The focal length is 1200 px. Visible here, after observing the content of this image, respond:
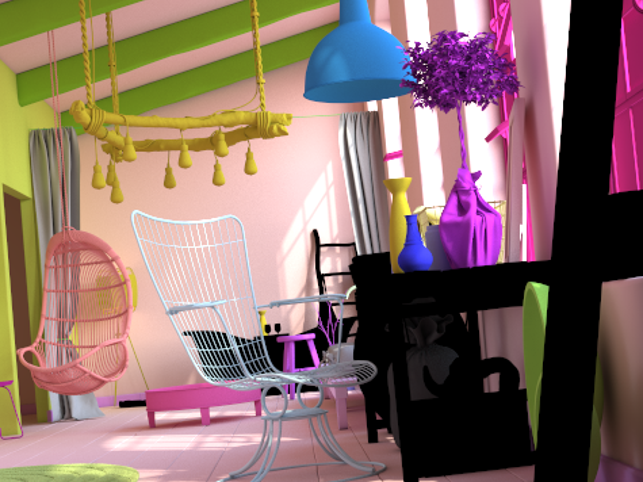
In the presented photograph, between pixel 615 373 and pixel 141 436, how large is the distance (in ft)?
17.5

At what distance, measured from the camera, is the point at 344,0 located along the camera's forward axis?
546 centimetres

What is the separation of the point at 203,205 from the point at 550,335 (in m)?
10.6

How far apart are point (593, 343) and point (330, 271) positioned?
11.3 m

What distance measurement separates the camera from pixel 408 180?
4705 millimetres

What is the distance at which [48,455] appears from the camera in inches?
308

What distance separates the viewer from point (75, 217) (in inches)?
463

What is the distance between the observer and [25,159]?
11547 millimetres

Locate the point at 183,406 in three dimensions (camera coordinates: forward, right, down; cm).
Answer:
(901, -101, 123)

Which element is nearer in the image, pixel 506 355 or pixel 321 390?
pixel 321 390

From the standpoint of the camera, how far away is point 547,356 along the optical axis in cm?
324

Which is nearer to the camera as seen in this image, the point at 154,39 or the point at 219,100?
the point at 154,39

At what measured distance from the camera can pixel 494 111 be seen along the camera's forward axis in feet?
21.5

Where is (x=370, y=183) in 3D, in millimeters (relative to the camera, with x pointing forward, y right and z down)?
(11774, 482, -562)

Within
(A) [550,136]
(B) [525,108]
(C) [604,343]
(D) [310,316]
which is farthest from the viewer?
(D) [310,316]

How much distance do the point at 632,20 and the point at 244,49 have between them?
9.74 metres

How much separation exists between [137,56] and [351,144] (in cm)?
217

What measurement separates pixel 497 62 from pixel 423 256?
2.65 feet

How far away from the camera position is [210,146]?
9.69m

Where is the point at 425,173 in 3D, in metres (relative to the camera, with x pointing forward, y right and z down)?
(8.85, 0.77, -0.50)

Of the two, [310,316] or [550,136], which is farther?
[310,316]

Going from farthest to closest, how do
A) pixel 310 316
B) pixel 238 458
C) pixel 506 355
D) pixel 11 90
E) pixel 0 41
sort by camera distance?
pixel 310 316 → pixel 11 90 → pixel 0 41 → pixel 238 458 → pixel 506 355

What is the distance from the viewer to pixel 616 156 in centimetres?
440
